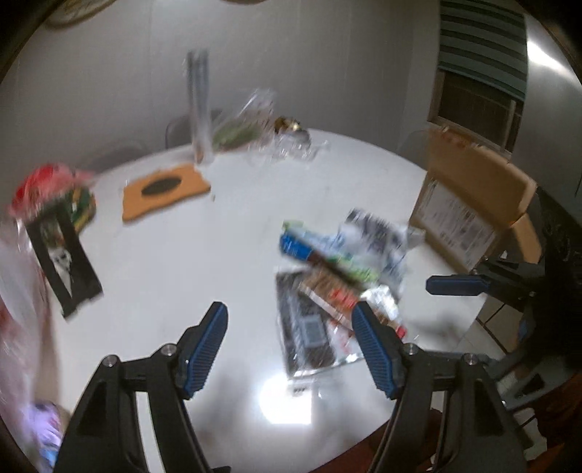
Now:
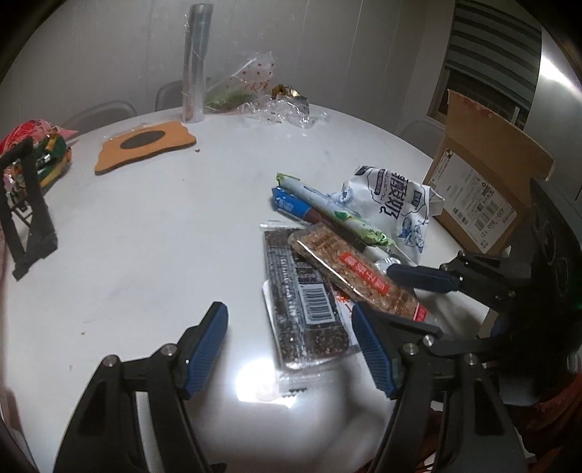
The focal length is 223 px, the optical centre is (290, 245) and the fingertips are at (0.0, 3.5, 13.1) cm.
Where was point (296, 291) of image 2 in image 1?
[299, 322]
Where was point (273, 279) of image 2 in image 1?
[283, 314]
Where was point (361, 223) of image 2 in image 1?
[349, 265]
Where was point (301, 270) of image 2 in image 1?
[303, 306]
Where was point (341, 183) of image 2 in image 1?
[337, 225]
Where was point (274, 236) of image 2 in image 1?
[283, 280]
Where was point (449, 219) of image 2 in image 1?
[437, 243]
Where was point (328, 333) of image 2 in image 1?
[320, 351]
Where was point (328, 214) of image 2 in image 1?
[324, 259]
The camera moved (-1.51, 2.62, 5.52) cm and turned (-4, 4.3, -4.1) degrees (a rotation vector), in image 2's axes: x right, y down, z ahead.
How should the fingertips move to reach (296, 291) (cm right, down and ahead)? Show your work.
Match in image 1: (299, 322)
Lens distortion: small
Without the rotation = (299, 322) rotated by (4, -4.3, 4.1) degrees = (277, 305)
Parallax in x = 277 - 296 = -19 px
Pixels from centre = 277 - 290 = -13 px
Depth = (focal length · move right - pixels from centre · move ahead) / parallax = (223 · (-1.51) - (-13) · 5.52) / (-19) = (-336.73 - (-71.76)) / (-19) = -264.97 / (-19) = 13.9 cm
Right of the camera = (x - centre x) · depth / focal length = (296 - 290) · 13.9 / 223 = 0.4 cm
Down from the camera = (y - centre y) · depth / focal length = (291 - 245) · 13.9 / 223 = 2.9 cm
From the fingertips = (right, down, depth) - fingertips = (0.4, 2.9, 13.9) - (0.0, 3.5, 13.1) = (0.4, -0.6, 0.8) cm
If I closed now, would that point be between the fingertips? maybe
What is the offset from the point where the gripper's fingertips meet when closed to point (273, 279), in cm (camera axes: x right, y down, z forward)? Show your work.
Match in image 1: (283, 314)
Lens distortion: too large to triangulate
Depth by eye ≈ 15.0 cm
Right of the camera = (x - centre x) · depth / focal length = (273 - 290) · 15.0 / 223 = -1.1 cm
Down from the camera = (y - centre y) · depth / focal length = (279 - 245) · 15.0 / 223 = 2.3 cm
From the fingertips = (right, down, depth) - fingertips = (-1.1, 2.3, 15.0) - (0.0, 3.5, 13.1) = (-1.1, -1.2, 1.9) cm
If I closed now, would that point be between the fingertips? no
